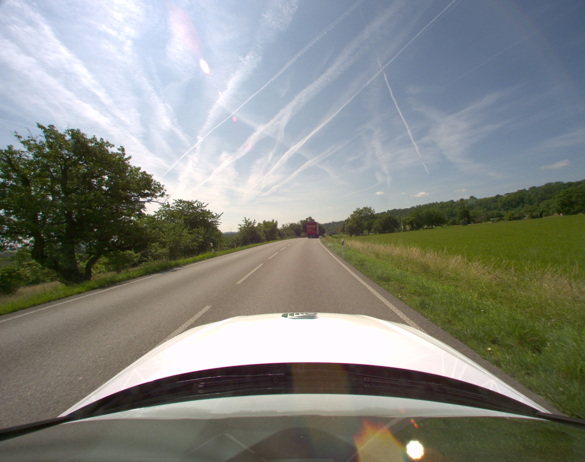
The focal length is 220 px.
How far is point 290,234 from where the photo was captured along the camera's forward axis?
77058mm

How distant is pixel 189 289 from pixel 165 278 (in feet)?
7.34

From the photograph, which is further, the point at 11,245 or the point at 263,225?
the point at 263,225

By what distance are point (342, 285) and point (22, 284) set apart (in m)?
37.5

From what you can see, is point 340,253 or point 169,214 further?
point 169,214

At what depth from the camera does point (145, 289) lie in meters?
6.03

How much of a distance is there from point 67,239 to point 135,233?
3082 millimetres

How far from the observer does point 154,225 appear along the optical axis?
28.6 metres

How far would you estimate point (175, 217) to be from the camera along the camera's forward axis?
29818 mm

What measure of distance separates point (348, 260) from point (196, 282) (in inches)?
272

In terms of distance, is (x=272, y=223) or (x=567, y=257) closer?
(x=567, y=257)

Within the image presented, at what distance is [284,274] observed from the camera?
7.75m

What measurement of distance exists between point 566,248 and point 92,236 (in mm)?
25780

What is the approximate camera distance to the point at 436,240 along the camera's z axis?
23.4 metres

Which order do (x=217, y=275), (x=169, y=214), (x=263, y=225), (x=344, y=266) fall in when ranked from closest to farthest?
(x=217, y=275)
(x=344, y=266)
(x=169, y=214)
(x=263, y=225)

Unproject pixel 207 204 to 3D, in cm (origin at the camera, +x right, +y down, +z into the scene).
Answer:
(-1296, -360, 3200)

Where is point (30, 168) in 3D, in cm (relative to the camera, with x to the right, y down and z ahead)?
(-1121, -256, 923)

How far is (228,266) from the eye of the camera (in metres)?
9.92

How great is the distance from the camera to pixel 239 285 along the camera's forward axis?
6.19 metres

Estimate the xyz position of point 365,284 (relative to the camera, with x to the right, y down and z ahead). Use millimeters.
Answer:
(1958, 1538, 6196)

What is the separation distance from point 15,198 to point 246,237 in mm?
29607

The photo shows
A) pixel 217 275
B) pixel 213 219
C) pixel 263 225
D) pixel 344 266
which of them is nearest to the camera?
pixel 217 275

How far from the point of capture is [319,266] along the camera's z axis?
954 centimetres
